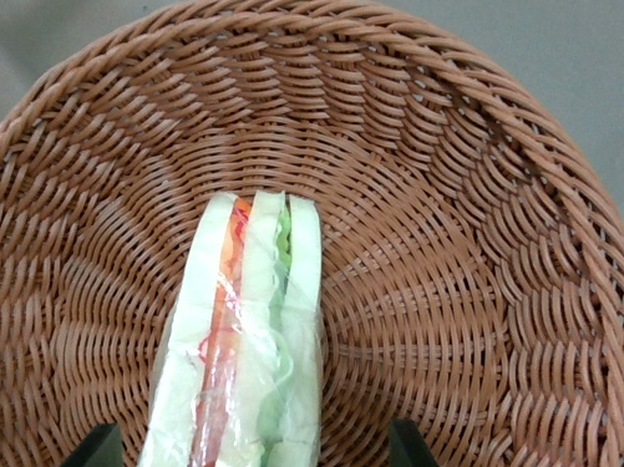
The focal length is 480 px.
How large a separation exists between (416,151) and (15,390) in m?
0.22

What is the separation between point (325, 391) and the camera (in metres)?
0.22

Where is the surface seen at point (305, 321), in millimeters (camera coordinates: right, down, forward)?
(-2, 31, 166)

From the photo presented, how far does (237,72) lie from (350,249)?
0.10 meters

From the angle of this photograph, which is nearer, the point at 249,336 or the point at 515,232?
the point at 249,336

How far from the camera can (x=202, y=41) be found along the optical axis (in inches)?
8.08

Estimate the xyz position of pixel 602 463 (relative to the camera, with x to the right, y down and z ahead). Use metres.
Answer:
(0.096, 0.077, 0.162)

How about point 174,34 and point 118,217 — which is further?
point 118,217

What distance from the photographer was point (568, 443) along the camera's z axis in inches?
6.89

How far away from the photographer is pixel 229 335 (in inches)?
6.07

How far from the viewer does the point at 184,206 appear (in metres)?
0.23

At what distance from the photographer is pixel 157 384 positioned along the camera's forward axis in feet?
0.48

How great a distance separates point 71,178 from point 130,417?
120mm

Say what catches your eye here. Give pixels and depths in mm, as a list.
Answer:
- sandwich [239, 370]: 145 mm
- reddish-brown wicker basket [482, 234]: 216 mm

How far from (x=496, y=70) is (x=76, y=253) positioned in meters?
0.21

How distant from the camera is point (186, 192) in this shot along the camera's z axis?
23.7 cm

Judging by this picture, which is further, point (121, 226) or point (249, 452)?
point (121, 226)

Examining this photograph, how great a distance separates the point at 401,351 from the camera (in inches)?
8.58
